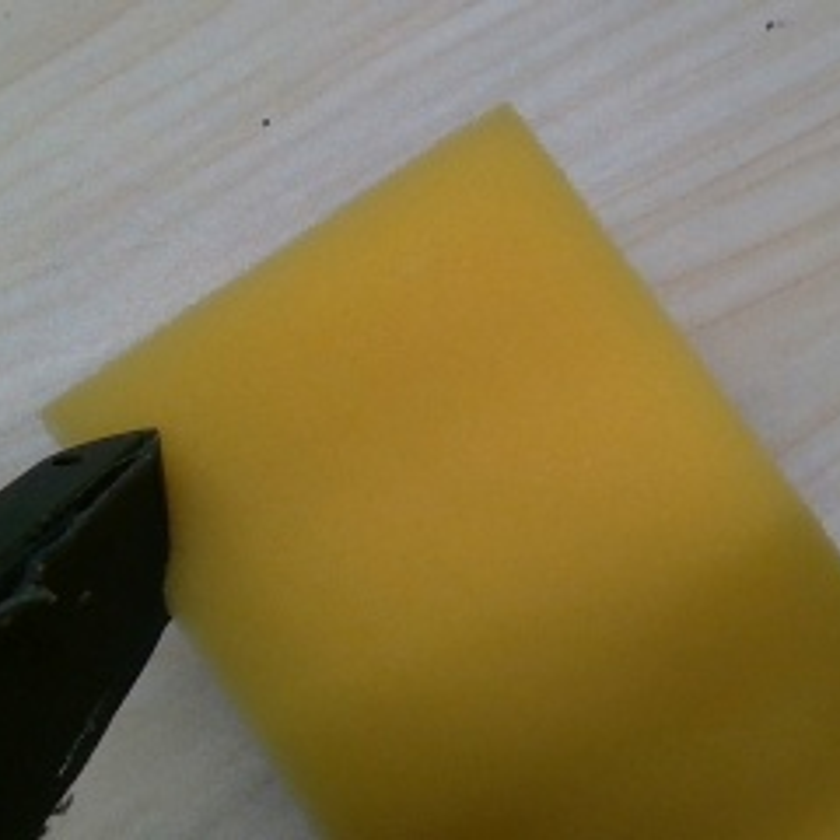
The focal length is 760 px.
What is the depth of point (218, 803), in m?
0.117
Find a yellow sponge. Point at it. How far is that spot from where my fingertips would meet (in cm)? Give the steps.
Where the fingertips would meet: pixel (541, 470), depth ~ 11.4 cm
Yellow sponge: pixel (540, 631), depth ~ 9.5 cm
Forward = object depth - fingertip depth = 9.5 - 11.4 = -1.9 cm
Right of the fingertips ~ -0.2 cm
Down from the fingertips ~ 1.9 cm
Straight-line distance = sqrt(forward**2 + right**2 + down**2) = sqrt((-1.9)**2 + (-0.2)**2 + 1.9**2) = 2.7 cm
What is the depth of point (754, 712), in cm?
9.3
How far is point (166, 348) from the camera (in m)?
0.106
